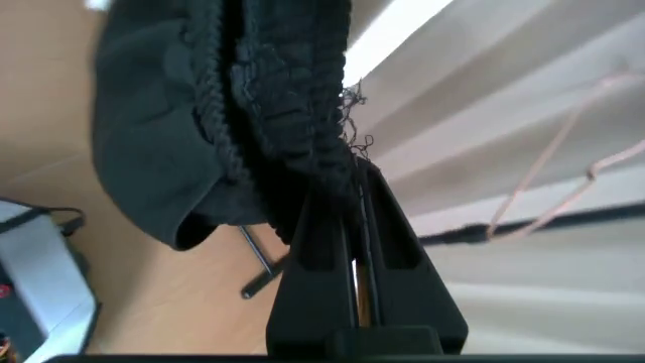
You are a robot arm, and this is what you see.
**Please report the distance between the lens and the point at (506, 212). (Unit: inches)**
29.2 in

**How far does the camera sit from the point at (367, 108) in inches?**
35.7 in

**Next: the point at (578, 278) or the point at (34, 138), which is closer to the camera?**
the point at (578, 278)

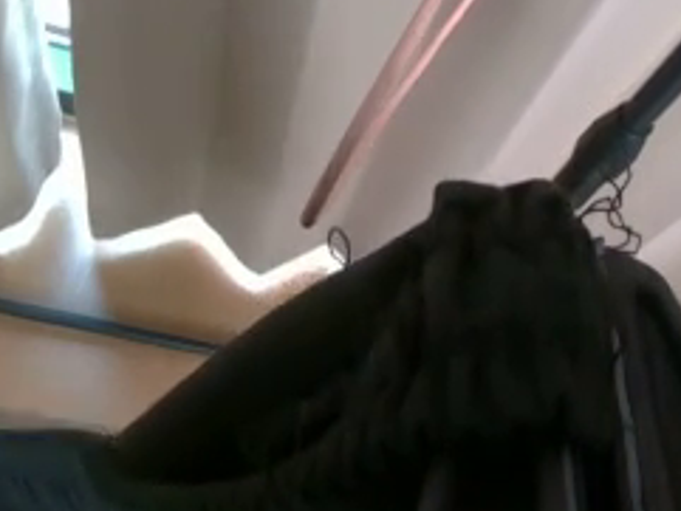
**Please report the distance between the lens and the point at (97, 399). (Unit: inches)**
48.6 in

**How far does the camera sit from the point at (255, 103) in inches?**
37.8 in

**Next: the point at (275, 227) or the point at (510, 159), which is closer to the camera?**
the point at (510, 159)

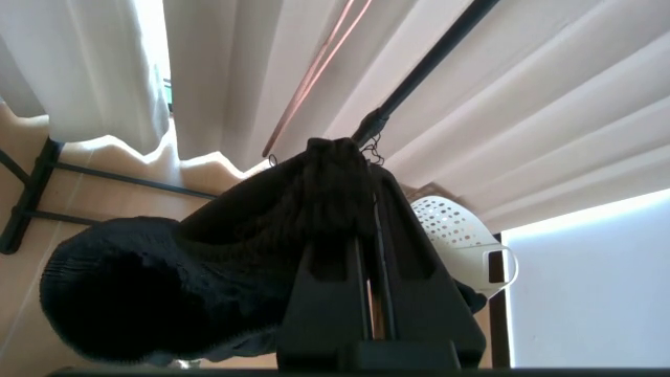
**Please report the distance between the lens and the point at (584, 317). (Unit: inches)**
45.0 in

**How far does the camera sit from the point at (551, 177) in inches?**
41.5 in

**Next: the point at (644, 152) or the point at (81, 211), which is closer to the camera?**
the point at (644, 152)

